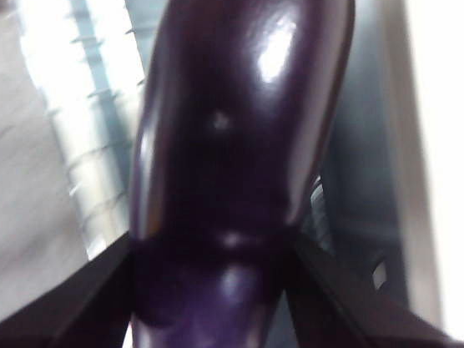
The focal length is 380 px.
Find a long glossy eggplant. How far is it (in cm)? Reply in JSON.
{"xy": [249, 56], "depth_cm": 7.5}
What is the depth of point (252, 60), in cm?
7.5
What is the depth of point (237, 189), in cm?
8.2
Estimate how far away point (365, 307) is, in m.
0.074
